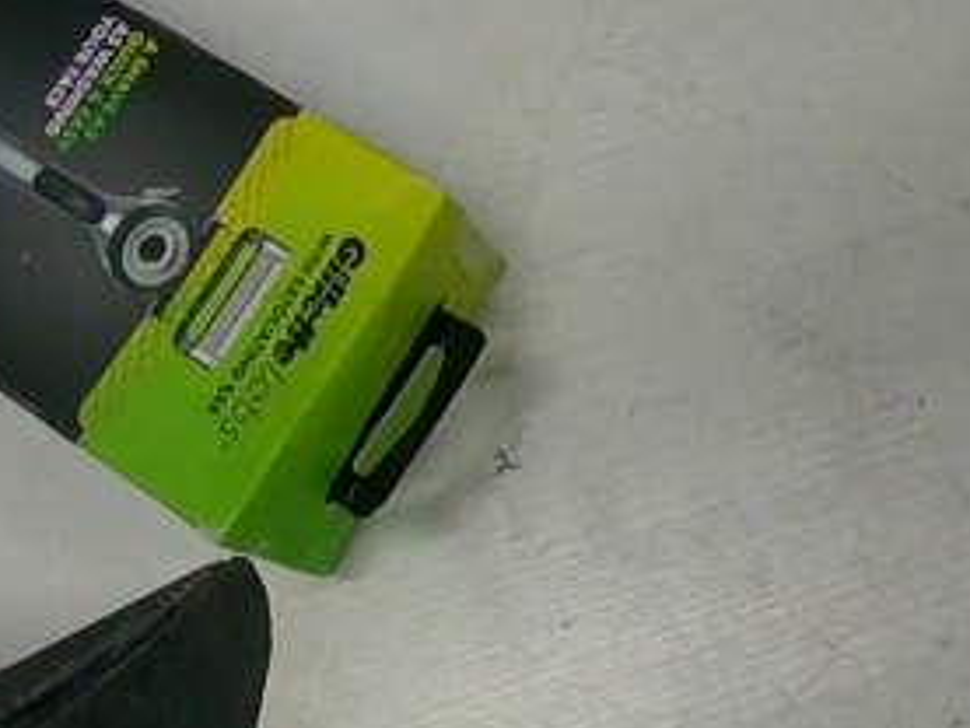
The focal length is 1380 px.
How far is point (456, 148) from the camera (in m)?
0.381
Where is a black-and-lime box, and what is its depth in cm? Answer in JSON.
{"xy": [194, 274], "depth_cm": 32.5}
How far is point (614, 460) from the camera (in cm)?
35.6
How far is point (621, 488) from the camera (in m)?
0.354
